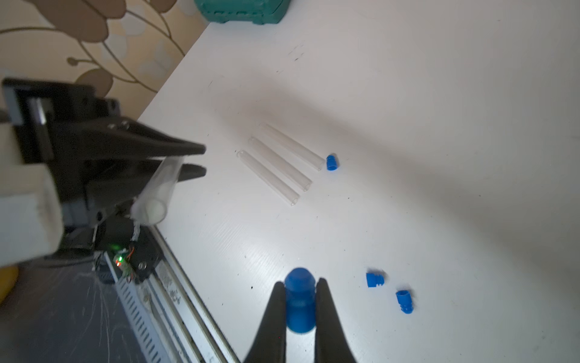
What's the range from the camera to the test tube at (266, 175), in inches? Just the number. 14.2
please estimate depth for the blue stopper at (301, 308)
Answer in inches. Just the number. 3.3
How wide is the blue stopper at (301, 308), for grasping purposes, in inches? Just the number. 0.5
